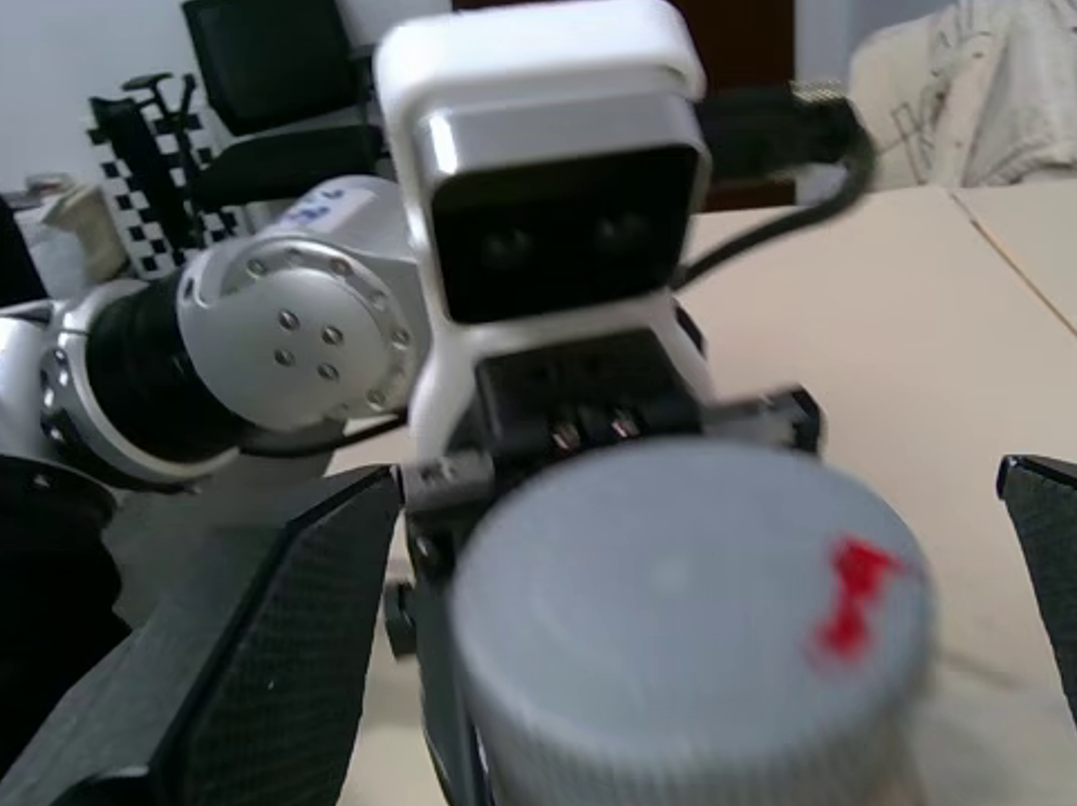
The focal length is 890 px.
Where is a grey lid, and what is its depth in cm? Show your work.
Position in the image: (641, 601)
Edges: (456, 635), (931, 591)
Span in the image = sqrt((931 - 456)**2 + (635 - 591)**2) = 477 px
Actual span ~ 4.5 cm
Depth = focal length * actual span / span in the image = 890 * 4.5 / 477 = 8.4 cm
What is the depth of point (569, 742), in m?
0.071
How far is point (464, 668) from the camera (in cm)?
8.1
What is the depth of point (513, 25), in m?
0.125
